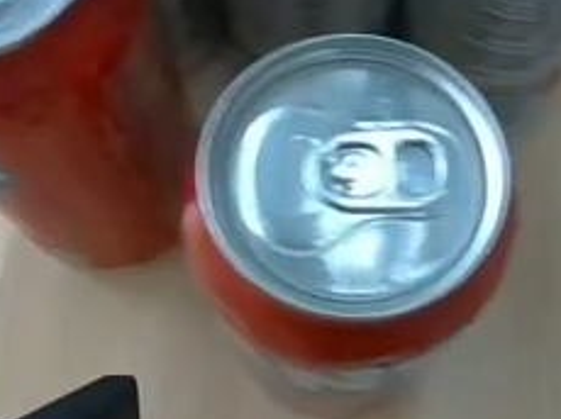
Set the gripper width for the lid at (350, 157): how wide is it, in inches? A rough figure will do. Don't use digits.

Two inches.

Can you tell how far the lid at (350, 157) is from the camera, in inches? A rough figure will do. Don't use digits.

Six inches.

